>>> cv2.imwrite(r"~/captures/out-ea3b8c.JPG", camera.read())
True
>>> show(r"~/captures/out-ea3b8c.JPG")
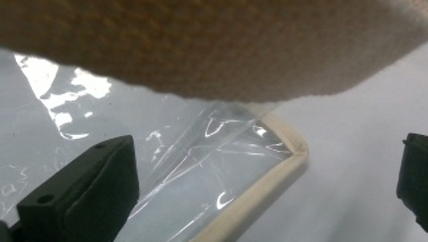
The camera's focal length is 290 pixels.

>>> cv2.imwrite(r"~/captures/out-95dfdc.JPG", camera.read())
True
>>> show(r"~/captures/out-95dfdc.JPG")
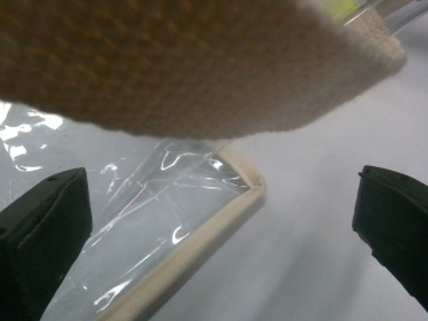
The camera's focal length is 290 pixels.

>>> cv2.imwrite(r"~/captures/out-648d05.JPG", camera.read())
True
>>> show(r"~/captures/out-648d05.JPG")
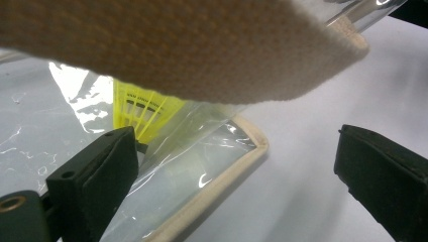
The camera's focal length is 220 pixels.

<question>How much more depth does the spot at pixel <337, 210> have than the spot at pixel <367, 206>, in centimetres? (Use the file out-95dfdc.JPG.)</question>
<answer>9.0</answer>
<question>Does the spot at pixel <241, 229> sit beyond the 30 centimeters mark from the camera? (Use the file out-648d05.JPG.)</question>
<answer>No</answer>
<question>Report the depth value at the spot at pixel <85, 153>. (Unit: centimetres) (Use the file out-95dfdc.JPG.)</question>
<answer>17.4</answer>
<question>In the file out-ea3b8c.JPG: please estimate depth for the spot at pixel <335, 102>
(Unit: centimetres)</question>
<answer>21.0</answer>
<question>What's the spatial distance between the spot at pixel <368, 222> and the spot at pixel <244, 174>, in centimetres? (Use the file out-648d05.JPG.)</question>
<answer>9.0</answer>
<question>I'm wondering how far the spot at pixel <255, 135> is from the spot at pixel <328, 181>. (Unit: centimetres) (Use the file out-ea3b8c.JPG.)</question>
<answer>5.2</answer>
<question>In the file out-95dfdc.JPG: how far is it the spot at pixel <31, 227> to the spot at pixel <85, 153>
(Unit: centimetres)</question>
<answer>12.4</answer>
